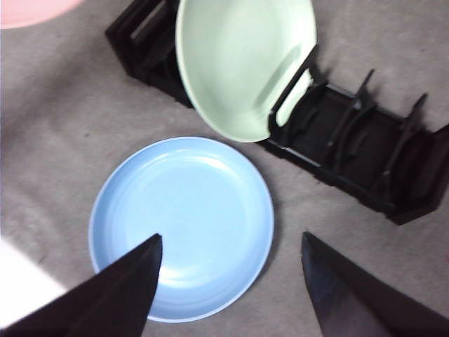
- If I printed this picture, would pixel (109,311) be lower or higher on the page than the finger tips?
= Lower
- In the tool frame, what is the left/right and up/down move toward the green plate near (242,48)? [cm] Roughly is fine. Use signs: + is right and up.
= [1, 7]
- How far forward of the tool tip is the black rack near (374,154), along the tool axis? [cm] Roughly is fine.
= 25
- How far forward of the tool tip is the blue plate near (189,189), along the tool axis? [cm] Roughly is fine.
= 24
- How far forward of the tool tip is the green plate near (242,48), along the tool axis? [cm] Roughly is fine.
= 27
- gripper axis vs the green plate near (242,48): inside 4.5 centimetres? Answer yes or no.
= No
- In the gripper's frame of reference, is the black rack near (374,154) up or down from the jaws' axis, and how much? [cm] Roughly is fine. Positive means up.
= -5
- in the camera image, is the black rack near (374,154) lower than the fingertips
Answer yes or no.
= No
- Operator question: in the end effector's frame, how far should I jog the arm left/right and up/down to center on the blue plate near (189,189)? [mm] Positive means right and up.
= [-49, -89]
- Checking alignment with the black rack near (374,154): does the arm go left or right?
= right
